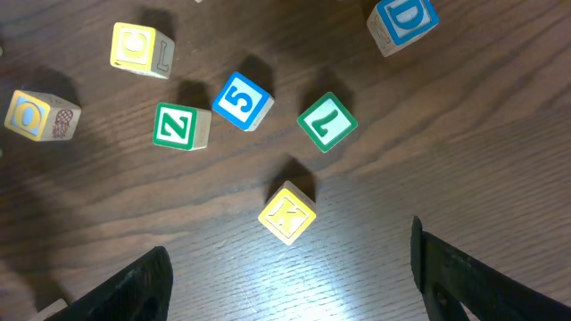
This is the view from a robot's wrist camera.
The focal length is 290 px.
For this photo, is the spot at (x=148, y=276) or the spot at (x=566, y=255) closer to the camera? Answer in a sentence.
Of the spot at (x=148, y=276) and the spot at (x=566, y=255), the camera is closer to the spot at (x=148, y=276).

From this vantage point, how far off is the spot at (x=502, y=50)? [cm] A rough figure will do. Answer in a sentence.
The picture puts the spot at (x=502, y=50) at a depth of 21 centimeters.

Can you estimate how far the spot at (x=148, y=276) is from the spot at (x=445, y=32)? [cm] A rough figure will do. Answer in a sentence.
A straight line from the spot at (x=445, y=32) to the spot at (x=148, y=276) would be 24 centimeters long.

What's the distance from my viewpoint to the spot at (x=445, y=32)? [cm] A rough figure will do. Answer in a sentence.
The distance from the camera to the spot at (x=445, y=32) is 21 centimeters.

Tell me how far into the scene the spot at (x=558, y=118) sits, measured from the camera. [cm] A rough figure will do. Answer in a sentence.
The spot at (x=558, y=118) has a depth from the camera of 21 centimeters.

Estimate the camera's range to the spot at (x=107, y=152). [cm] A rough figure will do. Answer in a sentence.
The spot at (x=107, y=152) has a depth from the camera of 24 centimeters.

